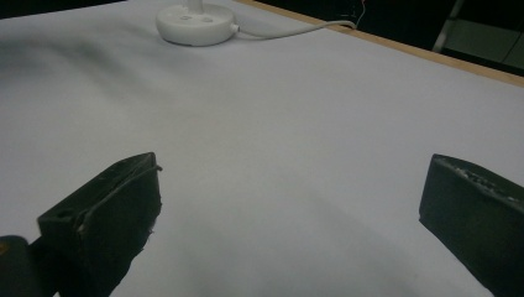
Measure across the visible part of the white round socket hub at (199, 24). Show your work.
Actual span ≈ 10.8 cm
Edge pixels: (157, 24), (234, 24)
Apparent span = 234 − 157 = 77 px
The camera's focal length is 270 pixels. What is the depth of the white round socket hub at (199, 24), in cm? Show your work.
Depth = focal length × actual span / apparent span = 270 × 10.8 / 77 = 37.9 cm
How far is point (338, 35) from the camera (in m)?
0.44
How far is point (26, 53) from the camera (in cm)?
34.0
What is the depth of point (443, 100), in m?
0.30
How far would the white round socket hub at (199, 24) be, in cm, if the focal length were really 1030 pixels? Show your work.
Depth = focal length × actual span / apparent span = 1030 × 10.8 / 77 = 144.5 cm
